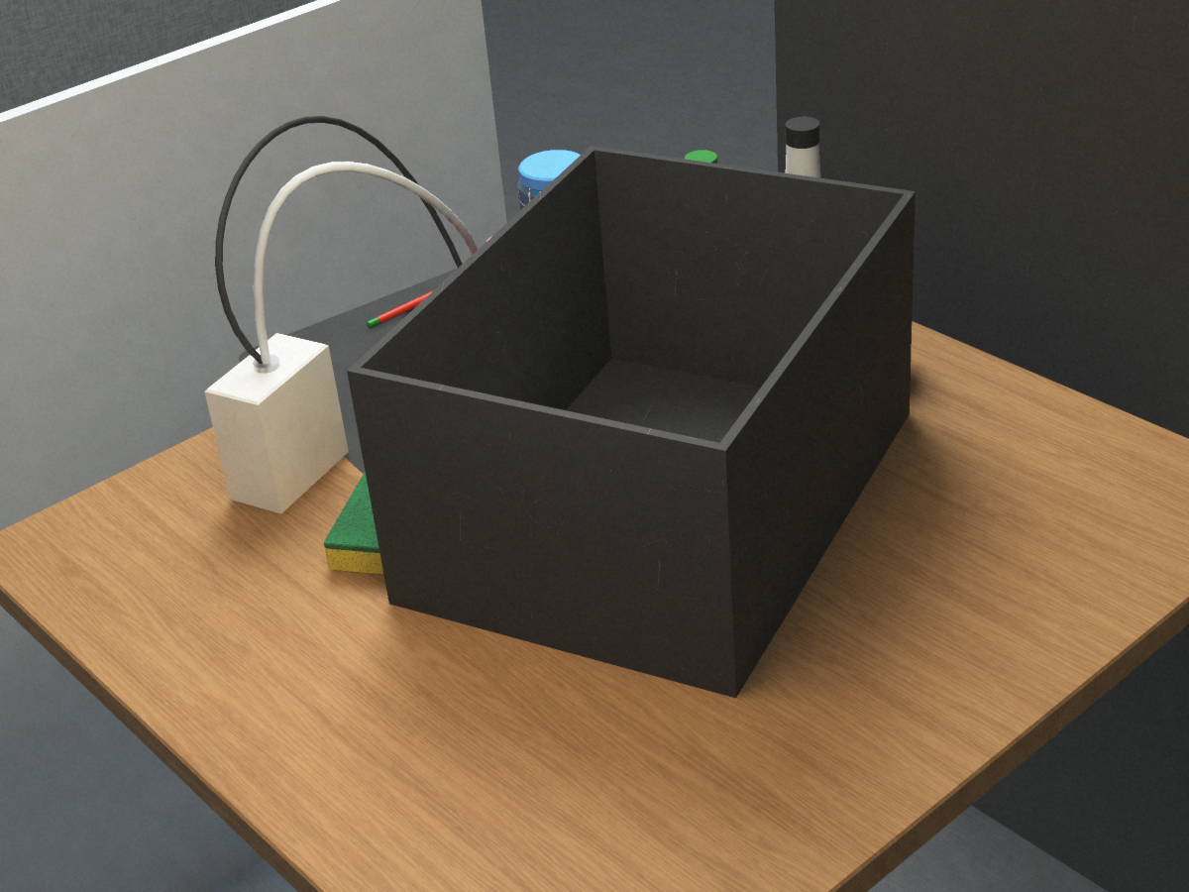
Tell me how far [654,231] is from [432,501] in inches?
15.51

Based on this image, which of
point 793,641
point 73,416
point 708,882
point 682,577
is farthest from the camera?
point 73,416

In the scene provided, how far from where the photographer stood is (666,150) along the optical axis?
4.07m

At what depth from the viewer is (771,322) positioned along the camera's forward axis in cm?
160.1

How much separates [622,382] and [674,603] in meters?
0.43

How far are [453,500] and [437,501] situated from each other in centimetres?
1.6

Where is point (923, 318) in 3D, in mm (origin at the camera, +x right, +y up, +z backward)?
(372, 144, -2019)

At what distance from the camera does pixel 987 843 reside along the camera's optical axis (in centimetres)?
228.8

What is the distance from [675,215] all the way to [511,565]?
1.331 feet

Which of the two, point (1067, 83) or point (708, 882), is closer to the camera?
point (708, 882)

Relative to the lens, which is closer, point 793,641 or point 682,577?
point 682,577

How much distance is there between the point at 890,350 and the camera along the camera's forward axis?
4.917 feet

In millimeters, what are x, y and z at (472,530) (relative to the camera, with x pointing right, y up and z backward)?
(-92, -63, -1339)

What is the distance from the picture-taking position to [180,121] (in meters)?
1.85

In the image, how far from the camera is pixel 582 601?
4.351ft

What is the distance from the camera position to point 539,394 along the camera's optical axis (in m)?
1.58

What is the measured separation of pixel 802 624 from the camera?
4.497 feet

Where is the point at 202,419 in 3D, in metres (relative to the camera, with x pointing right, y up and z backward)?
(-0.443, 0.030, -2.020)

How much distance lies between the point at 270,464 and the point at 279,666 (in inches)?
8.14

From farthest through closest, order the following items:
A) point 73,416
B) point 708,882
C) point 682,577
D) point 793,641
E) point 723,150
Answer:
point 723,150 > point 73,416 > point 793,641 > point 682,577 > point 708,882

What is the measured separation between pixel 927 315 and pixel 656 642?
0.82 meters

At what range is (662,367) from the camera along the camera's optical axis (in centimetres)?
168.6

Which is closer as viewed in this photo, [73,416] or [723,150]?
[73,416]
